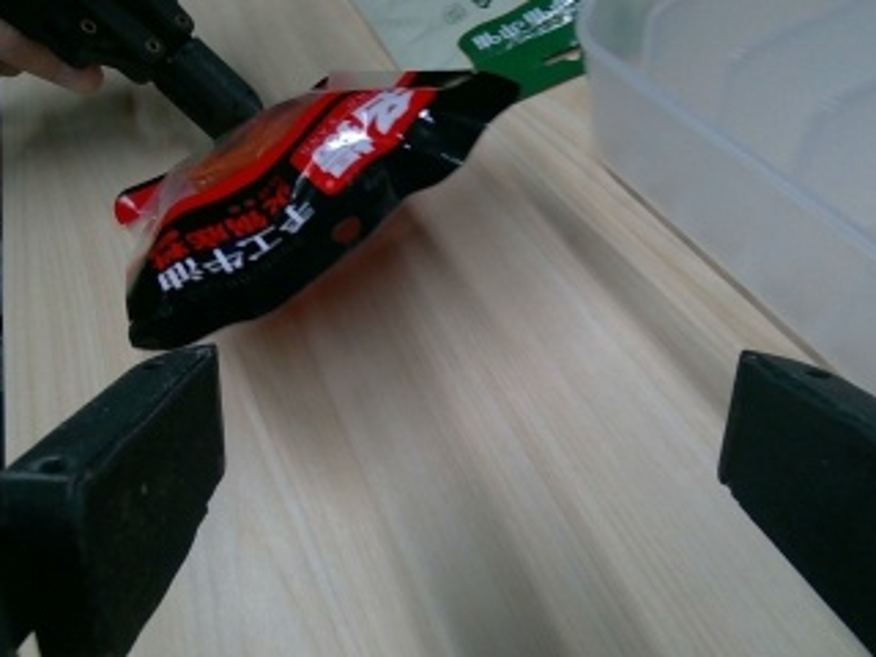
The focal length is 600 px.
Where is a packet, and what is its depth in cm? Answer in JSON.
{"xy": [266, 206], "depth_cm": 16.1}
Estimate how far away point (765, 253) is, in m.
0.148
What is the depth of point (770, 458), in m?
0.083
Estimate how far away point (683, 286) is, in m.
0.179
